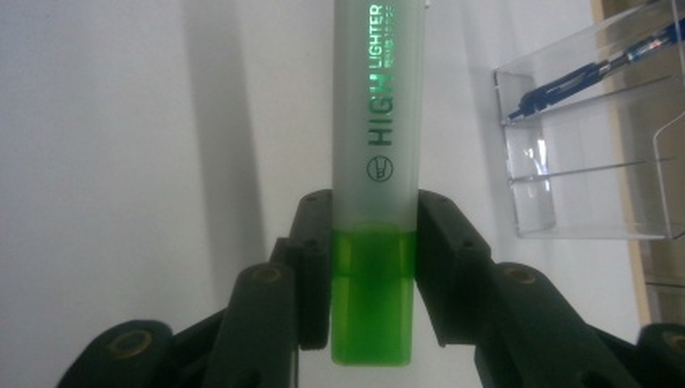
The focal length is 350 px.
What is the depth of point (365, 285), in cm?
7.9
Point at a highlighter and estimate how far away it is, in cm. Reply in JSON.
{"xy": [378, 25], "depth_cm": 7.4}
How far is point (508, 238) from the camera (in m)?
0.249
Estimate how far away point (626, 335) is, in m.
0.341
